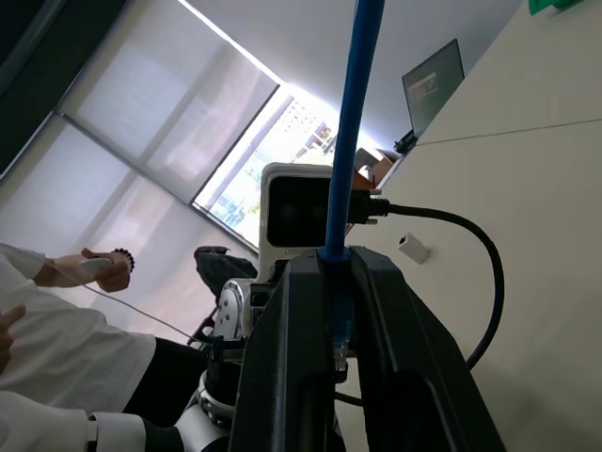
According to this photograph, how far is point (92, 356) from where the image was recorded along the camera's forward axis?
876mm

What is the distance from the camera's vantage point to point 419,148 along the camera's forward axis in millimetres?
682

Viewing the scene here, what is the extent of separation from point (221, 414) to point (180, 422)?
1.90 inches

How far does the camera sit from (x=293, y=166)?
0.20 metres

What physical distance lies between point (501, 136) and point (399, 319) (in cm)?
47.3

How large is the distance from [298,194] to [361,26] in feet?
0.47

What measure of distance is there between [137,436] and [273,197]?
0.724 ft

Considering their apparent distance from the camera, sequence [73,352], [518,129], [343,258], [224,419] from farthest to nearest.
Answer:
[73,352]
[518,129]
[224,419]
[343,258]

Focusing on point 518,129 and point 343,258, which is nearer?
point 343,258

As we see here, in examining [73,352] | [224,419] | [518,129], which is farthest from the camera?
[73,352]

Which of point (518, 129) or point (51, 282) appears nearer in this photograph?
point (518, 129)

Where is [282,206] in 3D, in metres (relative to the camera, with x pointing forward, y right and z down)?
(0.209, -0.008, -0.010)

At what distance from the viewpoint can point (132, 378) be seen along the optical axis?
0.89 m

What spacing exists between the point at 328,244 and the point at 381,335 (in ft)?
0.11

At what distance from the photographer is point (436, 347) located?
64 mm

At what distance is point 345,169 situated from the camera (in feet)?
0.27

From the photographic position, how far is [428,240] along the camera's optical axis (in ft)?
1.49

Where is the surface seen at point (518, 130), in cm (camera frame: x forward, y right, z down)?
(43.1, 26.0, -11.1)

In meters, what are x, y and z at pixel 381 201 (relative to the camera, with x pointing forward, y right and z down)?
(0.206, 0.047, -0.013)

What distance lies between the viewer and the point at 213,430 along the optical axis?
0.930ft

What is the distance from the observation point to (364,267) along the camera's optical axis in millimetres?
81

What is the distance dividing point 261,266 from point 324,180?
6.2cm

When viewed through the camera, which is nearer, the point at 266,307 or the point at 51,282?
the point at 266,307
